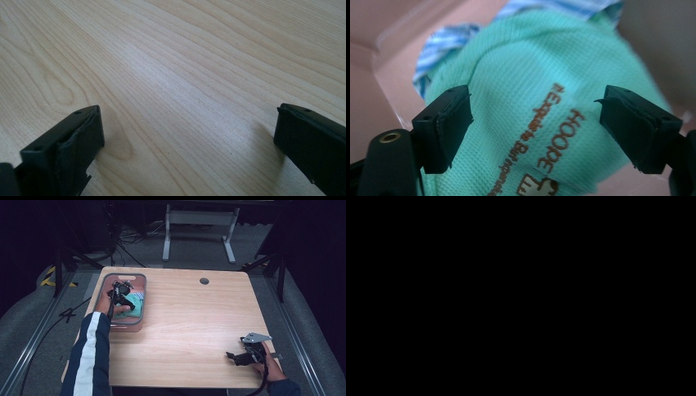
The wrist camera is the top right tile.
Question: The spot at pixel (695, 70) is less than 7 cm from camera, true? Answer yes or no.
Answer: no

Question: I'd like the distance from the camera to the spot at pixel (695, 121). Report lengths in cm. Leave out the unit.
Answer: 11.6

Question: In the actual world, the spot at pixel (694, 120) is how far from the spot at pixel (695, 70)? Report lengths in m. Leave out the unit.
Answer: 0.033

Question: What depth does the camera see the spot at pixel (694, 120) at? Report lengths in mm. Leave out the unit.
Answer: 116

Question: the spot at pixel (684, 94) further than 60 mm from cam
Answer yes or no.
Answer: yes

